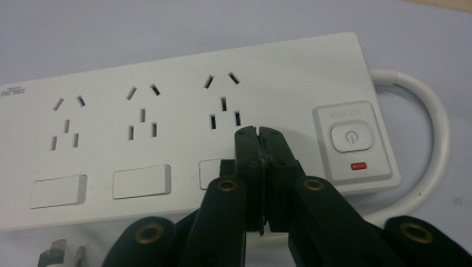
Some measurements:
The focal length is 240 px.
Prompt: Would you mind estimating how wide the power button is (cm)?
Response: 1.7

